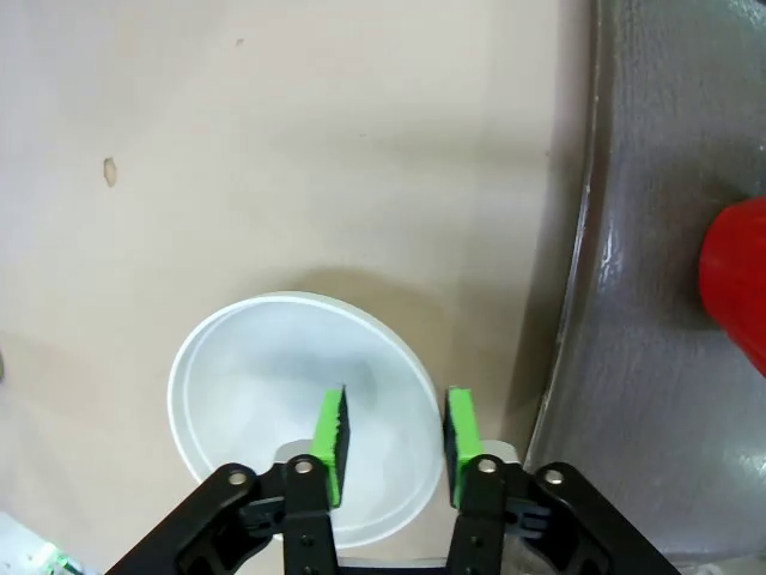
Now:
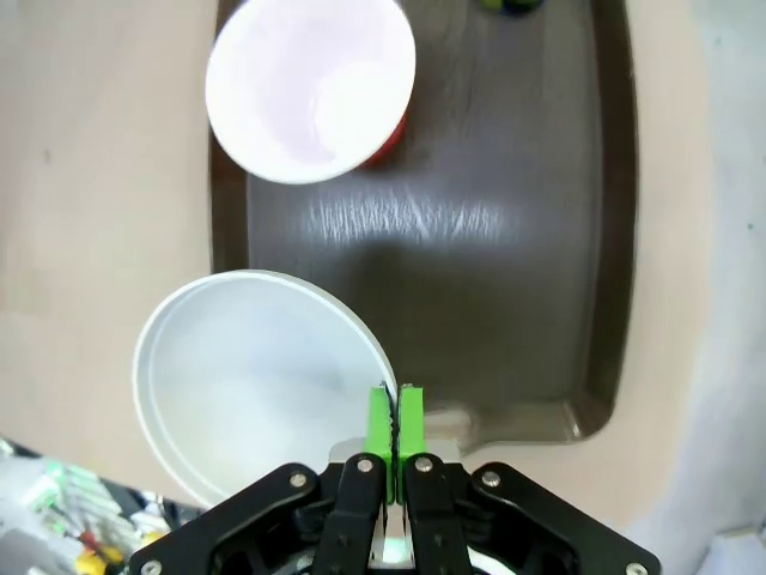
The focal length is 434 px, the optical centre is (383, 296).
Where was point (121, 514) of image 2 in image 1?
out of view
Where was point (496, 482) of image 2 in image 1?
on the gripper
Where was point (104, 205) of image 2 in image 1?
[248, 295]
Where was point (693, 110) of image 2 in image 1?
out of view
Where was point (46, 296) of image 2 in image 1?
[101, 402]
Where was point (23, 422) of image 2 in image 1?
[51, 523]
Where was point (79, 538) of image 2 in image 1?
out of view
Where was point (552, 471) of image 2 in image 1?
out of view
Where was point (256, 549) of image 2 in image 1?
on the gripper
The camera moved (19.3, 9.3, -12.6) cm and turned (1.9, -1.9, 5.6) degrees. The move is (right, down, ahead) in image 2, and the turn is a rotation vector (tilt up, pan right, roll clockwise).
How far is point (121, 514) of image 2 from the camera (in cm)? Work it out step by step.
Same point in image 1: out of view, so can't triangulate
Depth by eye ≈ 61.2 cm
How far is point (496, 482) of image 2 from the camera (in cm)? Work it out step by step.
Same point in image 1: it moves with the camera, so can't triangulate
Depth by eye ≈ 10.1 cm
